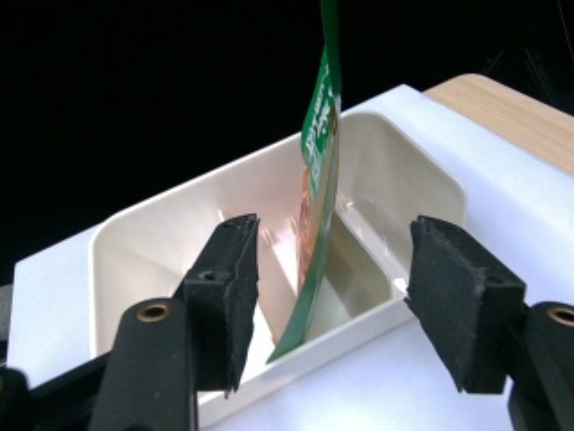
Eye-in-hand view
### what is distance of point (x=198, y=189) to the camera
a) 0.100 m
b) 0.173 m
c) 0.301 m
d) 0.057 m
c

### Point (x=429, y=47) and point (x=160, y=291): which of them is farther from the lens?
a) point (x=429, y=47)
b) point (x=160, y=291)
a

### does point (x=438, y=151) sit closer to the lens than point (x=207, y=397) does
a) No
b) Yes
a

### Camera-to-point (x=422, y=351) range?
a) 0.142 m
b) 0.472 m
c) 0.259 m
c

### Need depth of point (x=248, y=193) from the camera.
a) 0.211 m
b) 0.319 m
b

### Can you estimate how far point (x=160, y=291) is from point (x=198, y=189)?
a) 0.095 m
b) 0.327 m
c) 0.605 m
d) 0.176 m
a

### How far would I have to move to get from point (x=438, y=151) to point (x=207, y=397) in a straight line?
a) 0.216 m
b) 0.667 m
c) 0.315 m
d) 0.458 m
c

